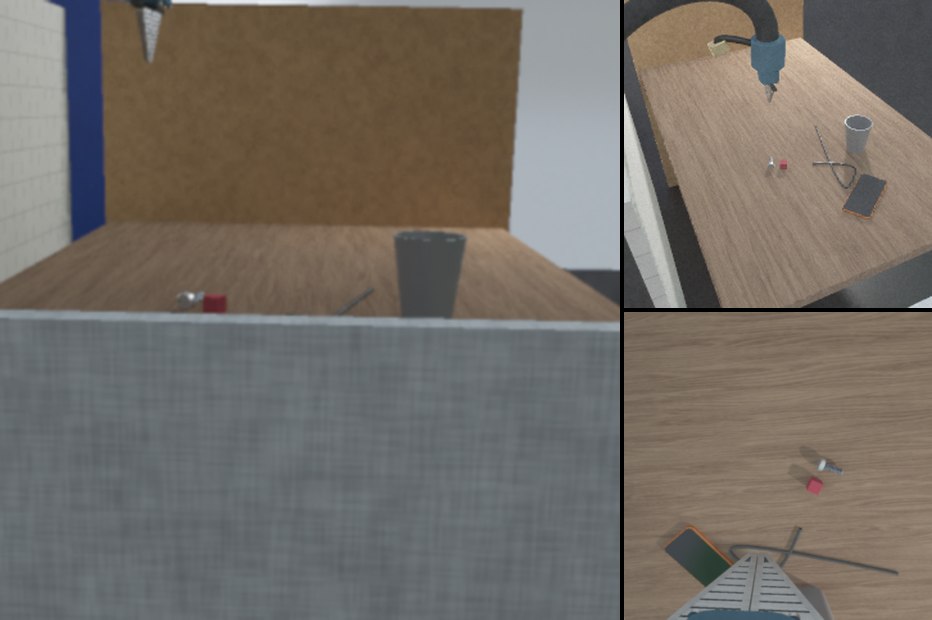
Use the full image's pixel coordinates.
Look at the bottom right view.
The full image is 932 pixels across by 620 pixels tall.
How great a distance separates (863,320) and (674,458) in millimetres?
333

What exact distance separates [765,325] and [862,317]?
0.128m

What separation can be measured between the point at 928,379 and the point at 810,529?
0.284 metres

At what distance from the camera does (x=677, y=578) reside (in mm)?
462

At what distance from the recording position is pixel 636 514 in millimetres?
426

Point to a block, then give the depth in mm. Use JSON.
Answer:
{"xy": [814, 485], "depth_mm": 385}

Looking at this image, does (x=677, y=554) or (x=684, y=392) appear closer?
(x=684, y=392)

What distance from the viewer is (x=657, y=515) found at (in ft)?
1.397

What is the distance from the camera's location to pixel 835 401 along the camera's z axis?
1.203 ft

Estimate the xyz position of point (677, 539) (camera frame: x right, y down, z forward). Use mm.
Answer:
(-170, 124, 429)

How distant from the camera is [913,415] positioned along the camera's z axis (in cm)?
37.0

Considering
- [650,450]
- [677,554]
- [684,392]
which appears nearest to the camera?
[684,392]

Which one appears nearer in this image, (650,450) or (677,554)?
(650,450)

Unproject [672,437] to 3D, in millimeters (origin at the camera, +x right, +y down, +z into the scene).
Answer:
(-162, -44, 386)

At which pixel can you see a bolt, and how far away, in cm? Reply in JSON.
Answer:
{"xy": [828, 467], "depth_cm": 38.1}

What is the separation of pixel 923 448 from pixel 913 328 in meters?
0.167

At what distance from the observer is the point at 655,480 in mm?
408

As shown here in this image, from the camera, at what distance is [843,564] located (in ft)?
1.463

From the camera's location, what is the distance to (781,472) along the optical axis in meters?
0.399

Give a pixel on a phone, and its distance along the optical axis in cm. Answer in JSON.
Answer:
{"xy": [697, 555], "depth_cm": 43.7}
